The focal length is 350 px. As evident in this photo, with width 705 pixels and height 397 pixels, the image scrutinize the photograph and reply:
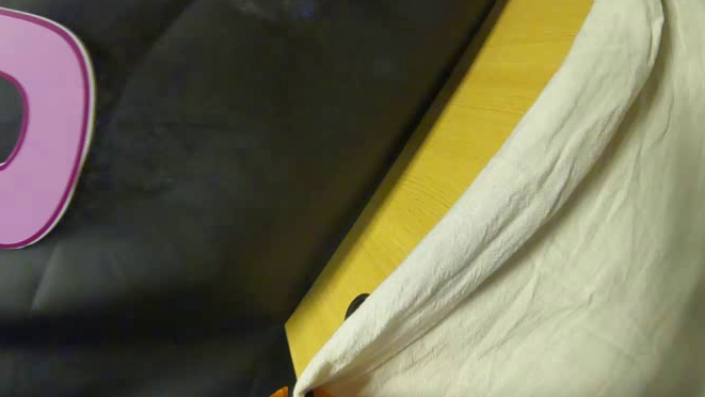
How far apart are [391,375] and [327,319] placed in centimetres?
30.1

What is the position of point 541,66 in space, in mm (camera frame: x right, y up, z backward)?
(212, 170, -311)

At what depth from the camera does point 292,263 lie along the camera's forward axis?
41.0cm

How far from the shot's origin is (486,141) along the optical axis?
0.339 meters

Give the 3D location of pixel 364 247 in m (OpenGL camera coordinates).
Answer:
(0.015, -0.069, -0.425)

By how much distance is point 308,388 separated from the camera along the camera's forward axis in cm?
10.9

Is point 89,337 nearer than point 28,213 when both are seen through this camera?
No

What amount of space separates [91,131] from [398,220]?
1.119 feet

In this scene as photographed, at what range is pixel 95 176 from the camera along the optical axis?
24.8 cm

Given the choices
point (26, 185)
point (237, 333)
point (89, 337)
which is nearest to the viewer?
point (26, 185)

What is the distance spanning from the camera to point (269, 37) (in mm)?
289

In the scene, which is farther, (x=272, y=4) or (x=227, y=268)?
(x=227, y=268)

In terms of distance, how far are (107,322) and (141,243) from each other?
0.126 meters

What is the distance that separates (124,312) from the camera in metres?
0.299

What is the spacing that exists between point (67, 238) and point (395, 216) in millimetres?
365

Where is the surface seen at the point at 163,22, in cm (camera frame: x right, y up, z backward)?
(-15.8, 18.7, -23.5)

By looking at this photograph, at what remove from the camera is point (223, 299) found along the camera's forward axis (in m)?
0.370

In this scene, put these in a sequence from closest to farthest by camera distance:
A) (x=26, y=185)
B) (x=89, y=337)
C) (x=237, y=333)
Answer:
1. (x=26, y=185)
2. (x=89, y=337)
3. (x=237, y=333)

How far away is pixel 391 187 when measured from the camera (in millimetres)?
430

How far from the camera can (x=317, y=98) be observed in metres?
0.336

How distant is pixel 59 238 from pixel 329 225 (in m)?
0.310

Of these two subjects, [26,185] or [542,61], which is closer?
[26,185]

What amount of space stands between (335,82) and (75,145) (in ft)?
0.866
